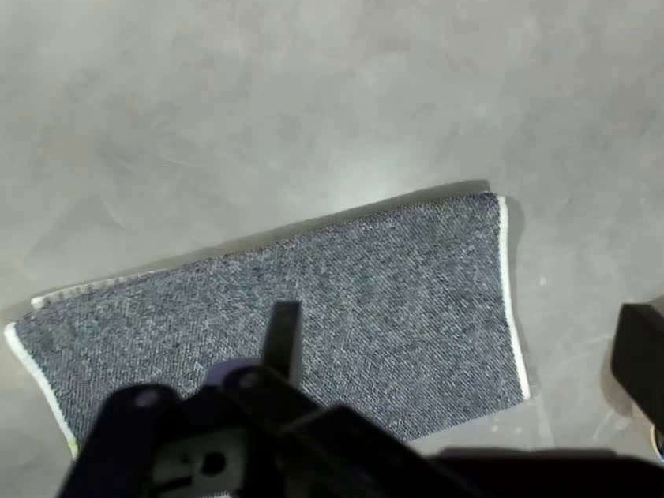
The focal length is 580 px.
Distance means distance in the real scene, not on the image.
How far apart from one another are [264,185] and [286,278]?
8.1 centimetres

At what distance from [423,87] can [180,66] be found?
0.642 feet

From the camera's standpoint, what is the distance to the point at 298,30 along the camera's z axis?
0.46m

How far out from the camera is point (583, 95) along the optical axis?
519 millimetres

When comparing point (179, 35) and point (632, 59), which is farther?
point (632, 59)

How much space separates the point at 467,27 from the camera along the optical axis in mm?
477

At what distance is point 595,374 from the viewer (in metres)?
0.63

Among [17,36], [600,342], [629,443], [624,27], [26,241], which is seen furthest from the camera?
[629,443]

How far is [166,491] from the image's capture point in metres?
0.11

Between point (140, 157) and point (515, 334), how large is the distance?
38.7 centimetres

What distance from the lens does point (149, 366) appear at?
51.0cm

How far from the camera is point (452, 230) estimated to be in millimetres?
517

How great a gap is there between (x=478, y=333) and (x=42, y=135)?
1.347ft

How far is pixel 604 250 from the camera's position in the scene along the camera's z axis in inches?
22.87

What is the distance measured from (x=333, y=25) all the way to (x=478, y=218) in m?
0.21

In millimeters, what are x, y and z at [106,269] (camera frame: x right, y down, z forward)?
(-186, 17, 488)

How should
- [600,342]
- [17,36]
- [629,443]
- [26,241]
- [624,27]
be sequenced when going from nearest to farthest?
[17,36] → [26,241] → [624,27] → [600,342] → [629,443]

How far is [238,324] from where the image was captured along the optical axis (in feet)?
1.67

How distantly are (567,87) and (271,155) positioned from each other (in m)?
0.27

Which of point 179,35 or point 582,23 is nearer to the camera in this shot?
point 179,35

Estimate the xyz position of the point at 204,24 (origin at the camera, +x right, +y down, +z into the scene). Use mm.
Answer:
(-95, -168, 442)

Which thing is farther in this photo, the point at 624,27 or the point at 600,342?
the point at 600,342

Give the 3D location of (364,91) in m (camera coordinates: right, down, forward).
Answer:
(0.027, -0.130, 0.478)
